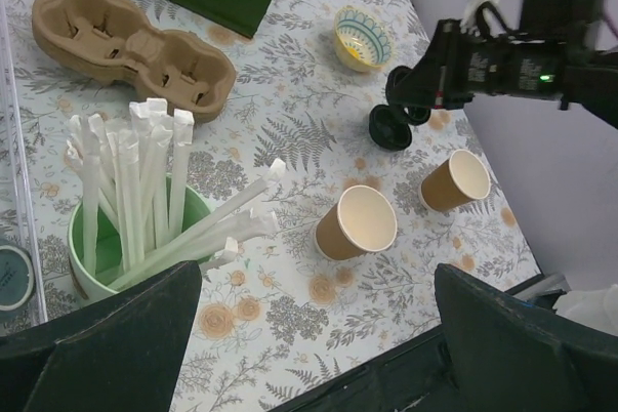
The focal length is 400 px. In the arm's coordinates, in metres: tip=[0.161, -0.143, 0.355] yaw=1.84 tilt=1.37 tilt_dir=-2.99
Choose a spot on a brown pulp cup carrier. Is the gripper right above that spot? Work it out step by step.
Brown pulp cup carrier: pixel (128, 41)
Where the gripper would land: (154, 366)
Gap right in the picture ≈ -0.103 m
Gap up in the picture ≈ 0.336 m
Picture right, in the arm's axes = (cos(yaw), sin(yaw)) = (cos(1.84), sin(1.84)) = (-0.266, 0.964)
Picture up, in the arm's axes = (-sin(yaw), cos(yaw)) = (-0.964, -0.266)
Move = gap right × picture right + gap up × picture up = -0.103 × (-0.266, 0.964) + 0.336 × (-0.964, -0.266) = (-0.297, -0.189) m
New position = tip + move = (0.161, -0.143) + (-0.297, -0.189) = (-0.136, -0.332) m
Length of the move = √((-0.297)² + (-0.189)²) = 0.352 m
Lined up (within 0.02 m)? 0.352 ≥ 0.02, so no
